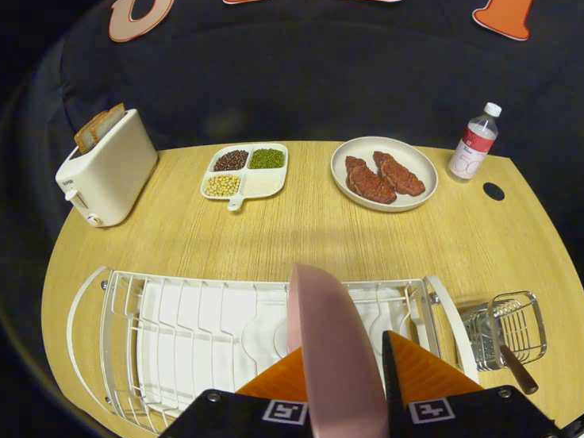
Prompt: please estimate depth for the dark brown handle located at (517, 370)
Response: around 12.0 centimeters

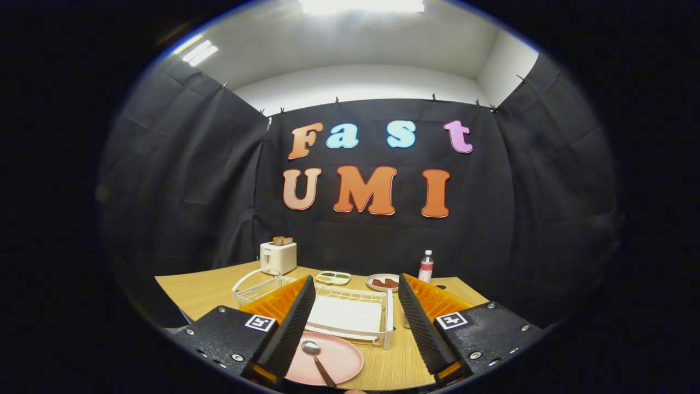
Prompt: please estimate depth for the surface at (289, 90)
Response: around 153.2 centimeters

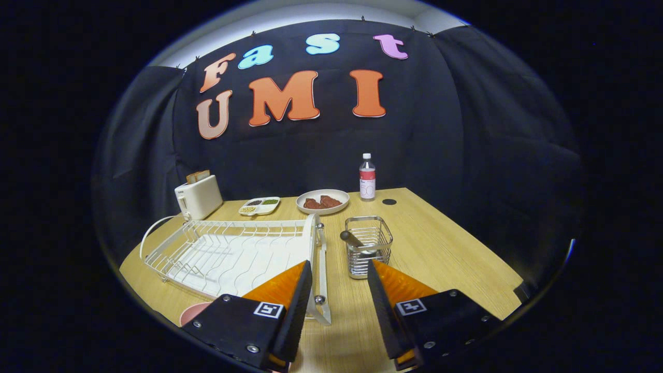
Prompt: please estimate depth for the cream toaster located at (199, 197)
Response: around 47.8 centimeters

